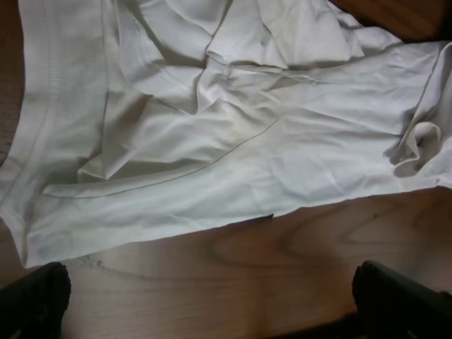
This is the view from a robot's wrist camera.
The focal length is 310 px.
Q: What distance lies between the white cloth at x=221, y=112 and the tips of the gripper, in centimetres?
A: About 17.7cm.
